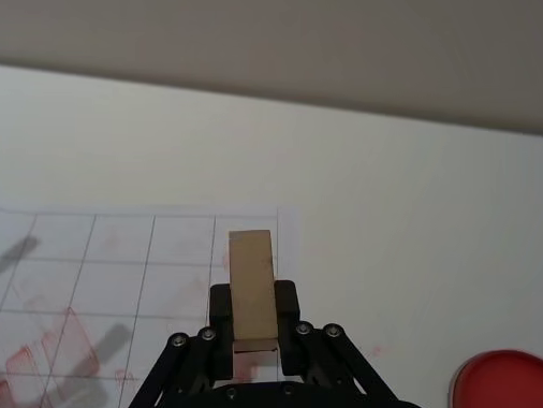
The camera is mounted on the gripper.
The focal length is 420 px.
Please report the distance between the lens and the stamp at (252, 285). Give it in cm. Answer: Roughly 17.2 cm from the viewpoint.
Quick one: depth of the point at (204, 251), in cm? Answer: 25.7 cm.
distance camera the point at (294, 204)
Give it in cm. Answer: The point at (294, 204) sits about 27.5 cm away.
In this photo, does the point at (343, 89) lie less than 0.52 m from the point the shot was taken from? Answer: yes
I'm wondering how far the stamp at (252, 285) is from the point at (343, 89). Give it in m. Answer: 0.215 m or so.
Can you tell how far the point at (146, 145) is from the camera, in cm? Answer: About 28.9 cm.
